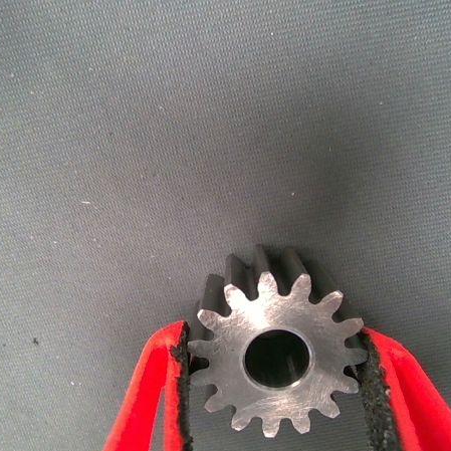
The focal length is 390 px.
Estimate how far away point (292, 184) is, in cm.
10.4
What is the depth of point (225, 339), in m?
0.086
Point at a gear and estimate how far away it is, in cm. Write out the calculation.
Pixel: (276, 354)
Endpoints: (258, 417), (303, 266)
Apparent span = sqrt((303 - 258)**2 + (417 - 266)**2) = 158 px
Real span ~ 3.7 cm
Depth = focal length * real span / apparent span = 390 * 3.7 / 158 = 9.1 cm
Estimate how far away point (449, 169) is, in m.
0.105
